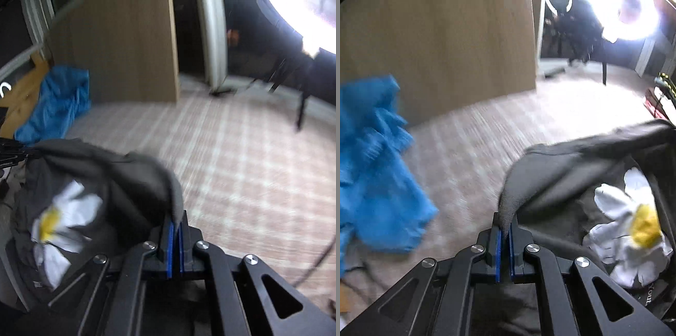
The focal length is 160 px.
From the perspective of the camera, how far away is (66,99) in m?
0.504

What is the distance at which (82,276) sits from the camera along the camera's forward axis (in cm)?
4.9

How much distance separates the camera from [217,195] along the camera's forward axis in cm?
24.2

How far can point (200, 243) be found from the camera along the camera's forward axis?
76 mm

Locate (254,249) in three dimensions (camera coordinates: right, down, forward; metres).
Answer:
(0.121, 0.114, 0.178)

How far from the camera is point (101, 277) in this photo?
5.1cm

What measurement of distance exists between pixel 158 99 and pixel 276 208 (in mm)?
396

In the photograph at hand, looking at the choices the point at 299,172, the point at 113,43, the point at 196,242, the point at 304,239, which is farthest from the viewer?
the point at 113,43

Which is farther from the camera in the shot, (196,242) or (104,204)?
(104,204)

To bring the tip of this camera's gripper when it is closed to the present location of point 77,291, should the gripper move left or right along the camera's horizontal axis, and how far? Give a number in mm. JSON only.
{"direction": "left", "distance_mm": 44}

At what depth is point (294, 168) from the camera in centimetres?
23.7

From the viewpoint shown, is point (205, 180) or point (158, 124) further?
point (158, 124)

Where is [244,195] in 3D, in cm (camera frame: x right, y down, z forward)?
(12.2, 4.4, 23.0)

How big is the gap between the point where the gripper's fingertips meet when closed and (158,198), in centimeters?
2.1

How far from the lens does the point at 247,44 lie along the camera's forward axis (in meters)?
0.323

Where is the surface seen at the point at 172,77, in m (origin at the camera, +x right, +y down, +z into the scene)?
(0.010, -0.231, 0.357)

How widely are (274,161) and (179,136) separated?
0.670 feet

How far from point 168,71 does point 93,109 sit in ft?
1.118

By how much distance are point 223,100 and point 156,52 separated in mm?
224

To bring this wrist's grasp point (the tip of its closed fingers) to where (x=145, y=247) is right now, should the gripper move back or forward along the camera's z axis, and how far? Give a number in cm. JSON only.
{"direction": "back", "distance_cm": 5.5}

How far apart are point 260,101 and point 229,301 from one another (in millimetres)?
484

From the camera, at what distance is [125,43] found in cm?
32.0

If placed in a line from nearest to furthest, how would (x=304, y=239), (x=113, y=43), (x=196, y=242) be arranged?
(x=196, y=242) → (x=304, y=239) → (x=113, y=43)

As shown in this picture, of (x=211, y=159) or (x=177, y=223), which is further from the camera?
(x=211, y=159)

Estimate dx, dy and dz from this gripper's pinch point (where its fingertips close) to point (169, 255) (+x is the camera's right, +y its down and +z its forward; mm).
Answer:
(-6, 3, -59)

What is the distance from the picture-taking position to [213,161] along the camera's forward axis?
0.922 ft

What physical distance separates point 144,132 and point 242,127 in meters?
0.225
